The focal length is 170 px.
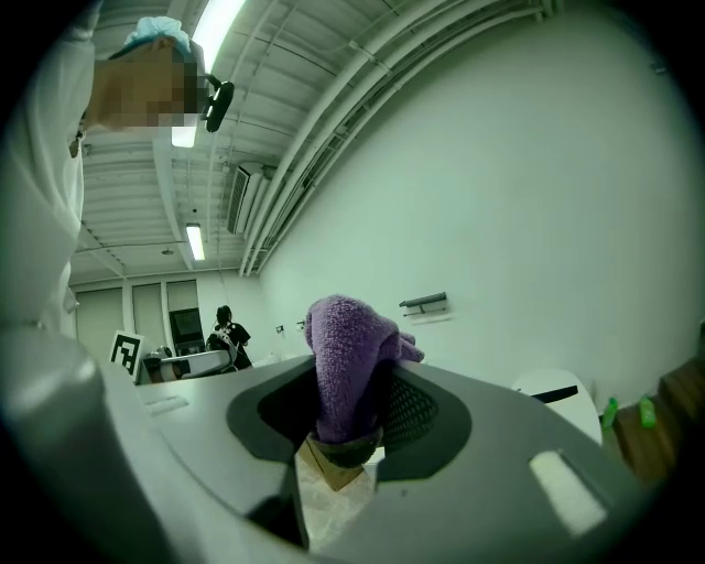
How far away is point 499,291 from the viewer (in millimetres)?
724

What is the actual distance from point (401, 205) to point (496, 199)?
611 millimetres

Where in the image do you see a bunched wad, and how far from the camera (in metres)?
[346,358], 0.081 metres

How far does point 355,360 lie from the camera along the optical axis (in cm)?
8.1

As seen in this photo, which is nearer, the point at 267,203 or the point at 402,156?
the point at 402,156

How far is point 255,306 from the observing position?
12.268ft

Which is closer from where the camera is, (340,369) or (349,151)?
(340,369)

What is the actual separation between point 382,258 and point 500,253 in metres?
0.793

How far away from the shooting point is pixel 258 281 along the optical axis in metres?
4.026

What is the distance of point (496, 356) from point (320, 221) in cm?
197.3

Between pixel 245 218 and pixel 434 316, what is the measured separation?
2600 millimetres

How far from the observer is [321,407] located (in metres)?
0.079

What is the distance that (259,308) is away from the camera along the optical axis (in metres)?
3.778

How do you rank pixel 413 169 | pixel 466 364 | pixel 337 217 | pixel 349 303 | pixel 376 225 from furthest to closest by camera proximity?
1. pixel 337 217
2. pixel 376 225
3. pixel 413 169
4. pixel 466 364
5. pixel 349 303

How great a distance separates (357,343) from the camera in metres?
0.084

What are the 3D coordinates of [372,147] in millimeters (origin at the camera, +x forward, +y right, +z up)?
(1229, 176, 1089)

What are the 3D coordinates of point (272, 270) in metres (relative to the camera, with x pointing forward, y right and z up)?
(3.154, -1.604, 0.054)

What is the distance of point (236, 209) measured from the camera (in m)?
1.864
